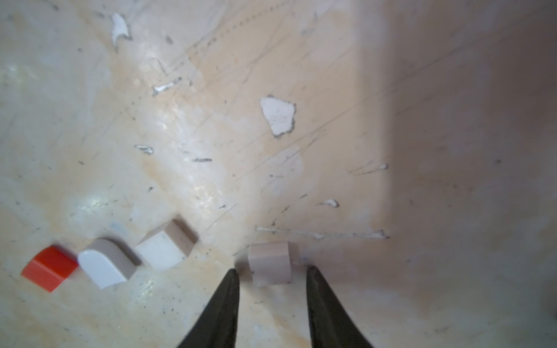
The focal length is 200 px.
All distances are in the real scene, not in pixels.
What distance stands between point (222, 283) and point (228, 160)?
4.9 centimetres

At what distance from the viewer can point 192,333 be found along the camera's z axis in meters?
0.060

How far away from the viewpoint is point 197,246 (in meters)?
0.092

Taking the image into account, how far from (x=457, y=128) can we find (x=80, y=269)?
180 millimetres

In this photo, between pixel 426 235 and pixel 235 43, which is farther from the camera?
pixel 426 235

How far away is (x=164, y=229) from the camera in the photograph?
0.082m

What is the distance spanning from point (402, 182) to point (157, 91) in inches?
3.77

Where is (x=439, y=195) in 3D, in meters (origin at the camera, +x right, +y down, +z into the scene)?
(0.067, 0.010, 0.078)

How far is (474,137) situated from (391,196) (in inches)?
1.29

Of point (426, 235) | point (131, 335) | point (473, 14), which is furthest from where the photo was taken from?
point (131, 335)

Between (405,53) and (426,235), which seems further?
(426,235)

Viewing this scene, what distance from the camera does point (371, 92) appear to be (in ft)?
0.212

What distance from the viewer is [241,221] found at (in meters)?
0.086

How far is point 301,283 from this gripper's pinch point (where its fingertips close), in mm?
15

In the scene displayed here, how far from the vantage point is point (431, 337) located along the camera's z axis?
0.111 metres

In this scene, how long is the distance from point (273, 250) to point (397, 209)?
5.5 centimetres

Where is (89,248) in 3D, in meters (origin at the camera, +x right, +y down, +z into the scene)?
(-0.082, 0.034, 0.088)

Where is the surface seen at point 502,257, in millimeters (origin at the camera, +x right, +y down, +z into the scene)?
(104, 38, 88)

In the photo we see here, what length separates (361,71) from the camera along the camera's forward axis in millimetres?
63

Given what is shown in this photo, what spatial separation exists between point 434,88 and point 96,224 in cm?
14.5

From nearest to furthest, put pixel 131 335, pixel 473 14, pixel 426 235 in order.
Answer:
pixel 473 14 → pixel 426 235 → pixel 131 335

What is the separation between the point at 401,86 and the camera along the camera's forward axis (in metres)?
0.064

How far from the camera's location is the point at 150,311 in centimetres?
11.2

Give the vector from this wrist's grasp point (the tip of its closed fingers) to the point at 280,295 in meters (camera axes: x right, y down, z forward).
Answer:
(0.004, 0.012, 0.008)

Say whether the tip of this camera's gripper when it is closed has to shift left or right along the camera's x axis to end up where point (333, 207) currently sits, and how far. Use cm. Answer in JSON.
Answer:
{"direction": "right", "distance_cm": 2.5}

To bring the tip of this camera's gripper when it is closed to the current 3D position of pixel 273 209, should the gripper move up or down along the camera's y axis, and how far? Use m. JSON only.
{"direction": "up", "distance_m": 0.034}
